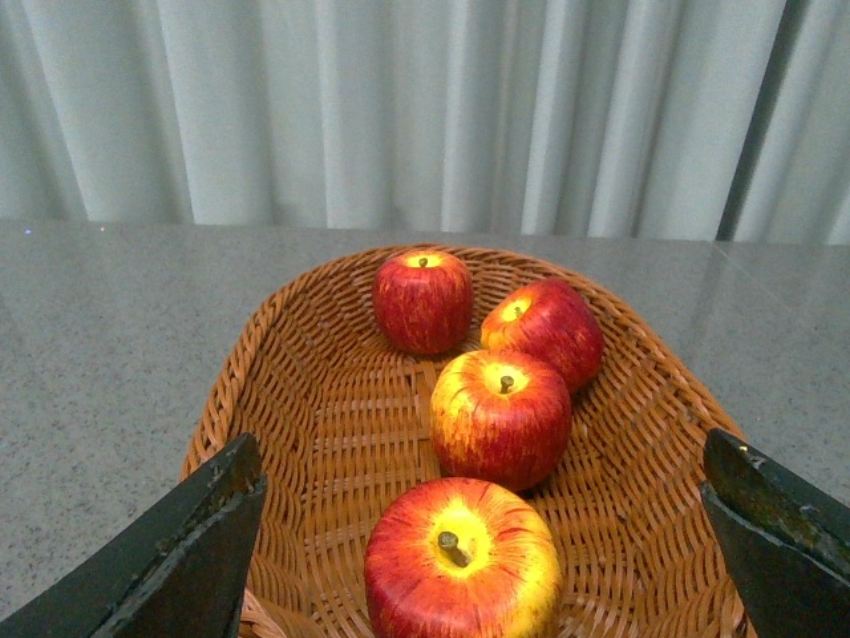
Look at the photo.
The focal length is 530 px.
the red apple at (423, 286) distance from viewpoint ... 34.1 centimeters.
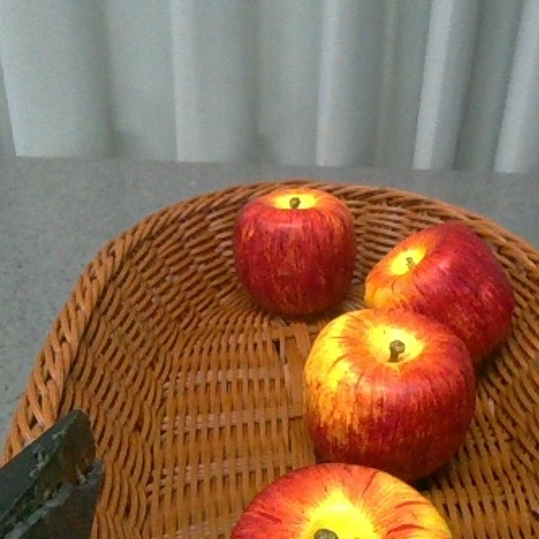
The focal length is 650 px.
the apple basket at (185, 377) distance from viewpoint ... 33.5 centimeters.
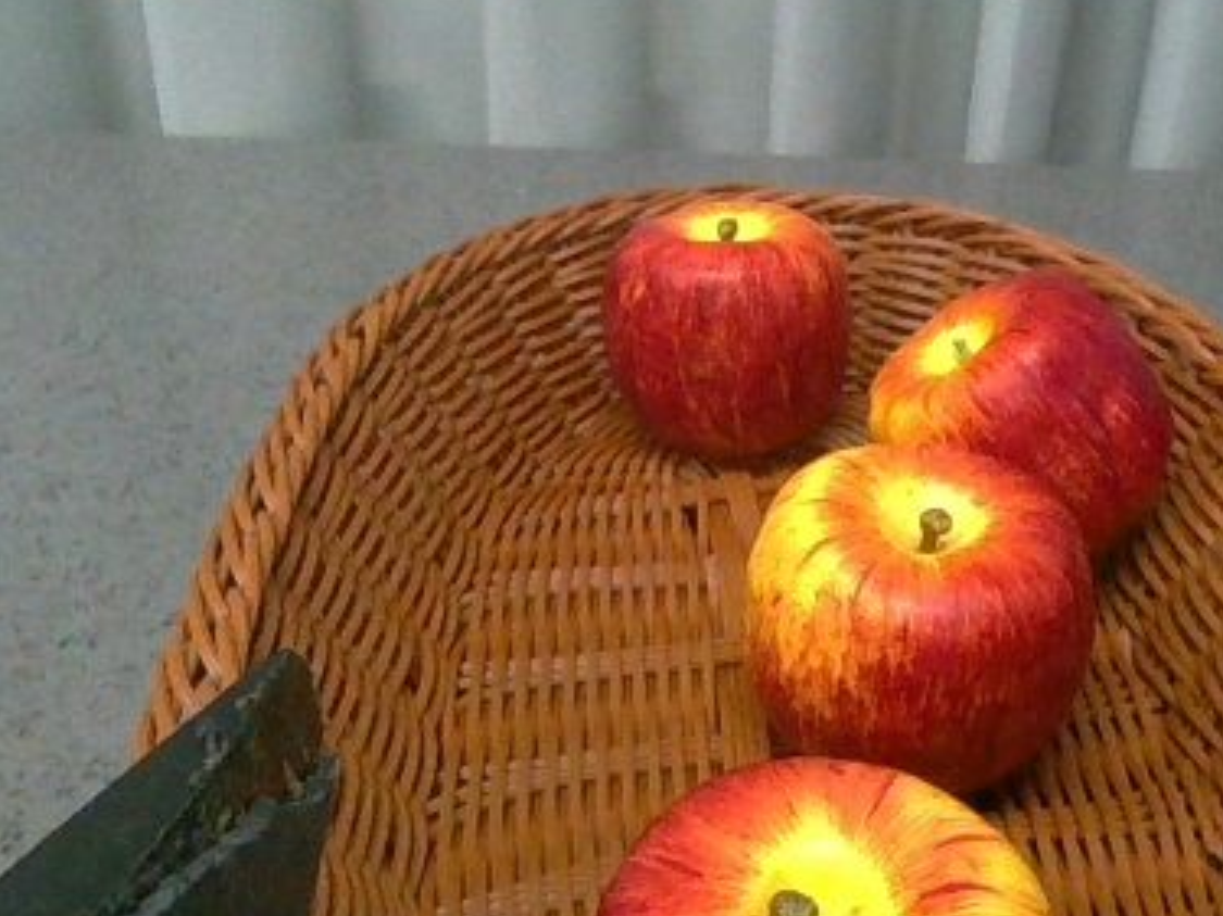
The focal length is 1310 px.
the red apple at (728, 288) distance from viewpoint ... 34.0 centimeters.
